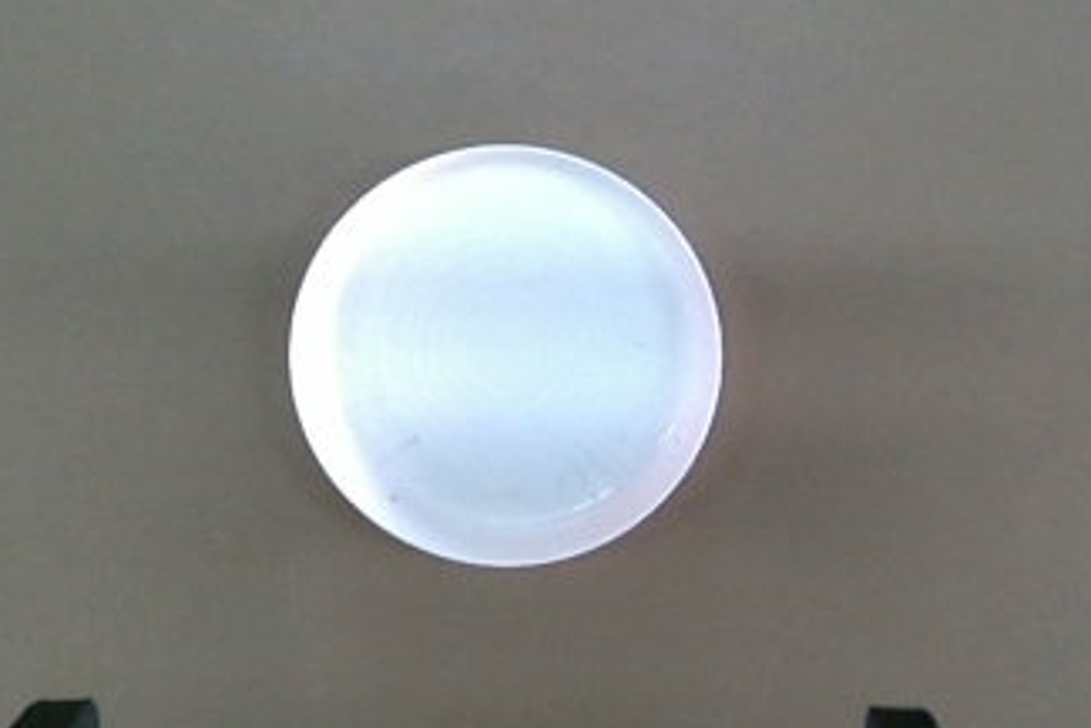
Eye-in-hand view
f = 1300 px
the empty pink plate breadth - 18.4 centimeters
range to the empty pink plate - 56.8 centimeters
